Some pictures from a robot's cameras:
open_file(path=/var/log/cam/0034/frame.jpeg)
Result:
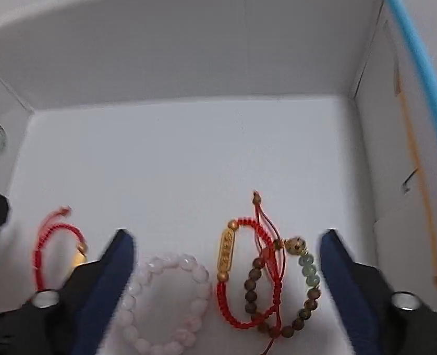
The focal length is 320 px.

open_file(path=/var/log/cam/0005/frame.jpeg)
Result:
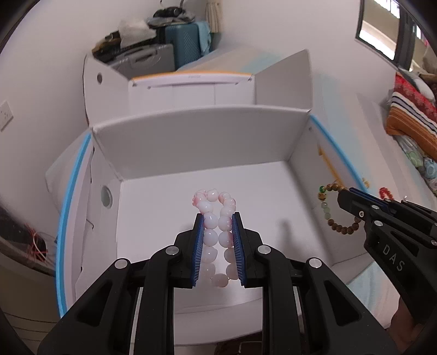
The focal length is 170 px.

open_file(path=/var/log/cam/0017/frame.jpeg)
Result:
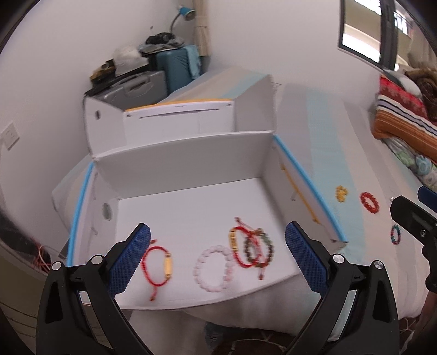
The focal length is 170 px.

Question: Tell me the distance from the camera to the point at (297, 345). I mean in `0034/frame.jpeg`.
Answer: about 0.186 m

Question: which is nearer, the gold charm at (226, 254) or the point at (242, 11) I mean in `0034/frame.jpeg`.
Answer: the point at (242, 11)

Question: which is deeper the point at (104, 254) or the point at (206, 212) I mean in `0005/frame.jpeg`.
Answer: the point at (104, 254)

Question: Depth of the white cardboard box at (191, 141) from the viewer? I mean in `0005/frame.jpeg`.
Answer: about 0.236 m

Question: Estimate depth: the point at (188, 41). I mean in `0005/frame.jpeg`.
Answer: about 0.712 m

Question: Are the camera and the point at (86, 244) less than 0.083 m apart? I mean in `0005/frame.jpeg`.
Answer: no

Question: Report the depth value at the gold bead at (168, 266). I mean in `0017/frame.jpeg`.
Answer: about 0.235 m

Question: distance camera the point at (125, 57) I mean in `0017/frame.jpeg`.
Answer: about 0.575 m

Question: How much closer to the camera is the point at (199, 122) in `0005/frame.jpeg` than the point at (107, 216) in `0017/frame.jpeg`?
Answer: 0.041 m

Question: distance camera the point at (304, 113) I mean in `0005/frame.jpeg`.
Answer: about 0.227 m

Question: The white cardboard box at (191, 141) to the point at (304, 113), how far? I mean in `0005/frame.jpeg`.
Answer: about 0.182 m

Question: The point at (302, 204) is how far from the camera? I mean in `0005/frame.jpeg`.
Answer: about 0.260 m

